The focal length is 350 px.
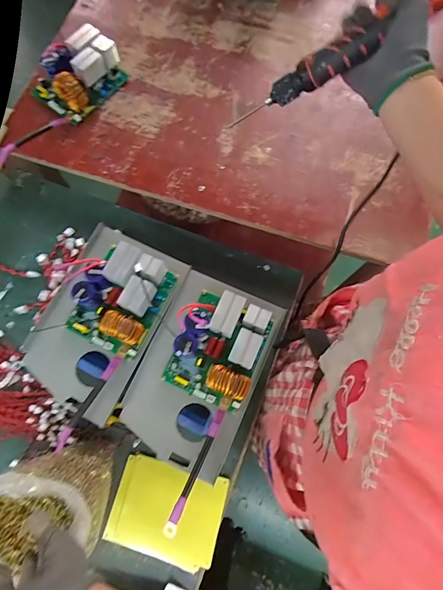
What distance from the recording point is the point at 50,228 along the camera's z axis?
0.677 m

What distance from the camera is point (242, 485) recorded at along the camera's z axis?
1.231 meters

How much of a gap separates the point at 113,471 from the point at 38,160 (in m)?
0.561

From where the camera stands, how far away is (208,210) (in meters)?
0.622

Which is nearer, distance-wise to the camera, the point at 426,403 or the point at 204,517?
the point at 426,403

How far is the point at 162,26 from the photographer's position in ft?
2.365

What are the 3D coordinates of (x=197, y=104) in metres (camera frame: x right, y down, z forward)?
(-0.047, -0.364, 0.672)

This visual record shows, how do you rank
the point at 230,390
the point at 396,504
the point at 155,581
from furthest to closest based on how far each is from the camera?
the point at 155,581
the point at 230,390
the point at 396,504

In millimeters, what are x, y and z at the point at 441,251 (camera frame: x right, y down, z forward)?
(159, -31, 255)

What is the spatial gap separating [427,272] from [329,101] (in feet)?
1.780

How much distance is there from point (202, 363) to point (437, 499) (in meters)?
0.369

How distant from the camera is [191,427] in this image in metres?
0.513

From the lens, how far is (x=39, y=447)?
0.585 metres

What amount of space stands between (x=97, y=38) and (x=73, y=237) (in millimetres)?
355

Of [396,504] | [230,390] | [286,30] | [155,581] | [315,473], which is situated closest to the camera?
[396,504]

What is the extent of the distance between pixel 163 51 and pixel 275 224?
0.433m

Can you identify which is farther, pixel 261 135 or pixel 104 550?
pixel 261 135

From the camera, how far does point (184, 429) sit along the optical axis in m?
0.514

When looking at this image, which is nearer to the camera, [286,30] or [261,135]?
[261,135]

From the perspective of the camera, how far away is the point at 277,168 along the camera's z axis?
64.6cm

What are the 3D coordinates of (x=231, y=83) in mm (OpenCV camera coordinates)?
(19, -411, 683)

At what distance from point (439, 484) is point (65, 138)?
73.2 cm

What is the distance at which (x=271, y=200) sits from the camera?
2.056 ft
